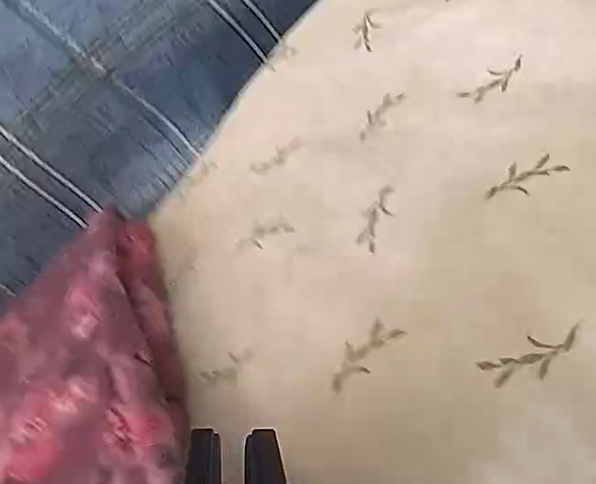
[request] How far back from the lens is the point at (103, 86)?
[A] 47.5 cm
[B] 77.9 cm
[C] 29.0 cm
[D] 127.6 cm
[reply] C
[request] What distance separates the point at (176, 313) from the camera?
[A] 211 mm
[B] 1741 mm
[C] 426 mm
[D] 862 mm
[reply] A
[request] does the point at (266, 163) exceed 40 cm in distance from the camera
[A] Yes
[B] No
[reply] B
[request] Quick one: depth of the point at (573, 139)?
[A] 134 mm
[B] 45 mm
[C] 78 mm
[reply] A
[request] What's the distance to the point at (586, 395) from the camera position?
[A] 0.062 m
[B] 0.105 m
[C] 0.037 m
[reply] B
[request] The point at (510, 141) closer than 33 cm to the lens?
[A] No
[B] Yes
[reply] B
